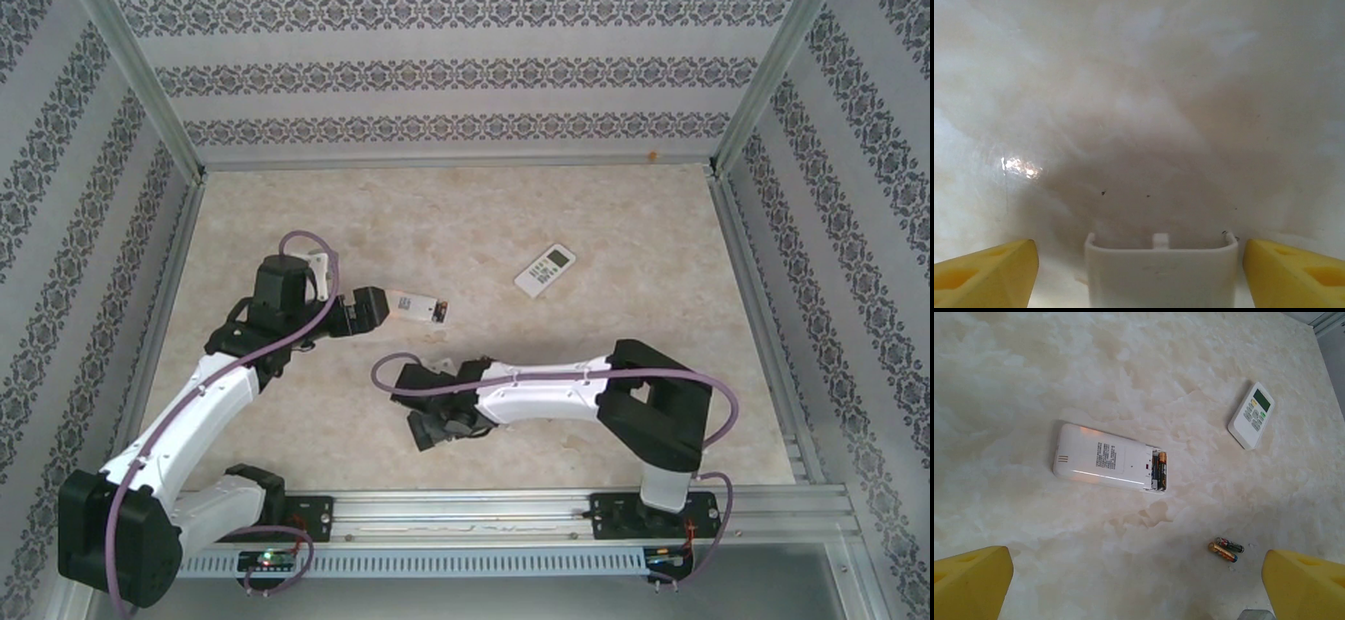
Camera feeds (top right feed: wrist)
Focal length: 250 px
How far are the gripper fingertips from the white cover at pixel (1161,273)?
11 millimetres

